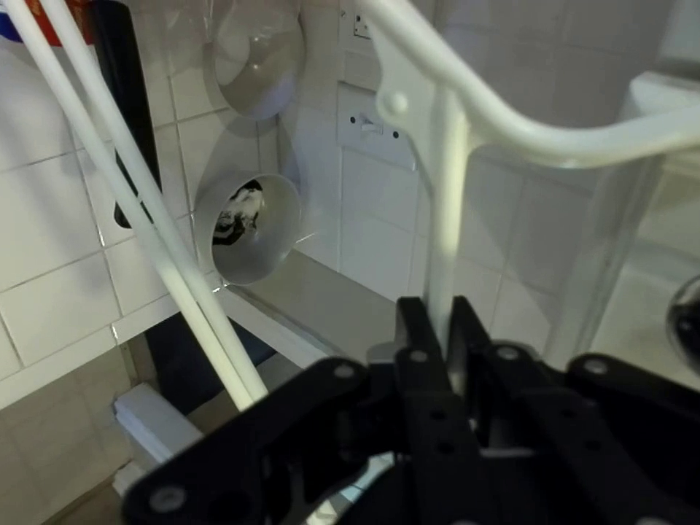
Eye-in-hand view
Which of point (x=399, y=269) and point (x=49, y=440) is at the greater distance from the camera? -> I think point (x=49, y=440).
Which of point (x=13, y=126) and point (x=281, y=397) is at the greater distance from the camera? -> I think point (x=13, y=126).
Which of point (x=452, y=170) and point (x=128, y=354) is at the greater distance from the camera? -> I think point (x=128, y=354).
